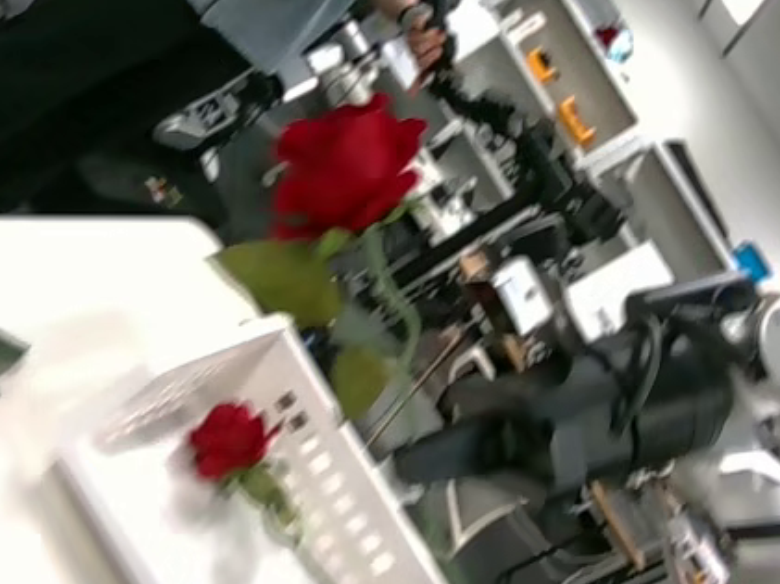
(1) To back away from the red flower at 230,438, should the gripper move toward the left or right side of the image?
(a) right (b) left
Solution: a
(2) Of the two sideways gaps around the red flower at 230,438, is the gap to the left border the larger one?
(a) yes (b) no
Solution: b
